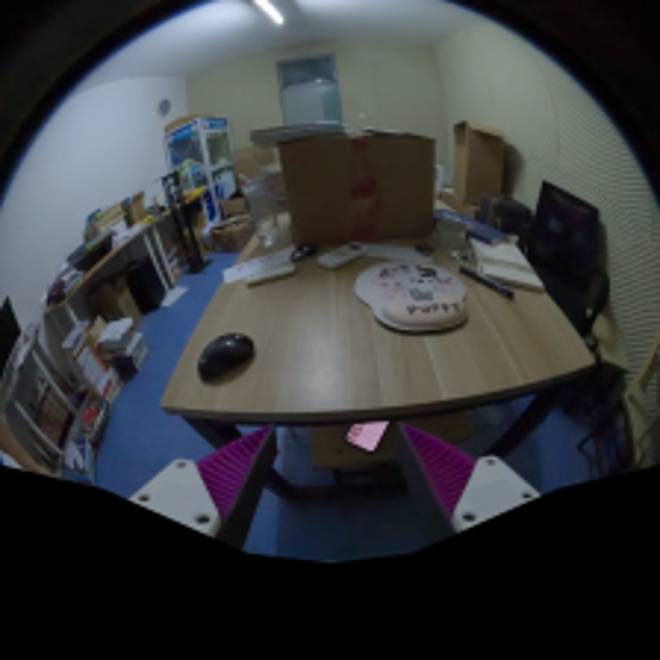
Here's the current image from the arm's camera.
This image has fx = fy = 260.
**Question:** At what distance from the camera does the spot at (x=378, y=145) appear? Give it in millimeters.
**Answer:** 524 millimeters

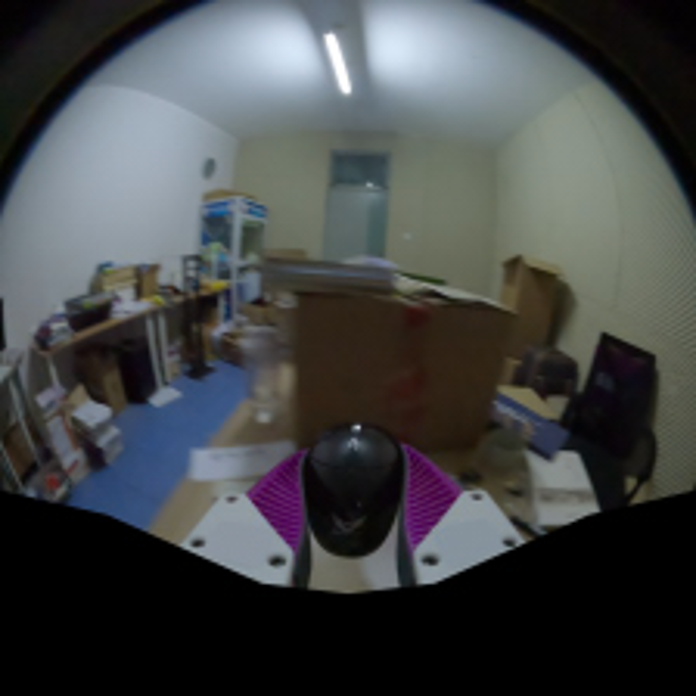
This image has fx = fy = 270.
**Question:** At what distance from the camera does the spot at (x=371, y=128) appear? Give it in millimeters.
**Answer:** 3101 millimeters

